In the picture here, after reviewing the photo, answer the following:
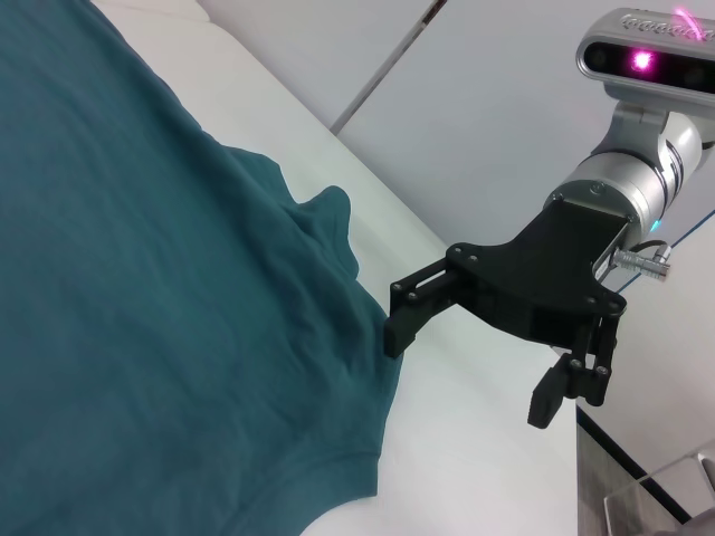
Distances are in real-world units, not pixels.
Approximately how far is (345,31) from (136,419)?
56.9cm

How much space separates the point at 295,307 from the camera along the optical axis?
435mm

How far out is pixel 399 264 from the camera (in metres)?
0.632

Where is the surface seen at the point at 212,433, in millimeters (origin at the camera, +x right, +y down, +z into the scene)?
(-63, 75, 314)

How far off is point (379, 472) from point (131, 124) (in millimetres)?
282

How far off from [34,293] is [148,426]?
0.255ft

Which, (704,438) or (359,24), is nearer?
(359,24)

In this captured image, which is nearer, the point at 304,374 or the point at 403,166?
the point at 304,374

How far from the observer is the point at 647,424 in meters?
2.042

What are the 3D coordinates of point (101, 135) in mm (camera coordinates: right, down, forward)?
(-156, -86, 431)

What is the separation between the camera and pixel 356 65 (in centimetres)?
75.8

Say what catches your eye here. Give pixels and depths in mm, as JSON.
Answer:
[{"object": "shirt", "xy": [134, 312], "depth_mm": 337}]

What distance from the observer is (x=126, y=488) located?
0.870ft

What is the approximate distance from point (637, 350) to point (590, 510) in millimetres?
477

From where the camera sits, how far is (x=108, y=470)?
265mm

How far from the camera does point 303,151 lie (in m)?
0.673

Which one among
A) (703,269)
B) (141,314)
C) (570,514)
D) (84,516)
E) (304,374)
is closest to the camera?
(84,516)

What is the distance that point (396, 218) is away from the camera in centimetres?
72.2
